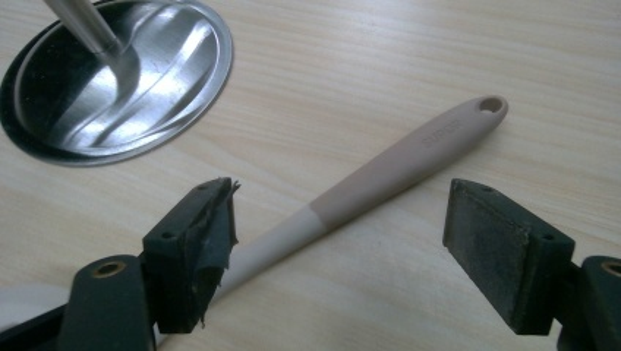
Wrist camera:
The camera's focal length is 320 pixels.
Is the spot at (204, 19) less than 300 mm from the camera? (Y/N) Y
distance the spot at (428, 265) and the spot at (43, 54)
Measure in millimetres. Leave out the unit. 265
How far is the spot at (428, 265) from me, looking through this camera in millimetres? Leave out the unit. 147
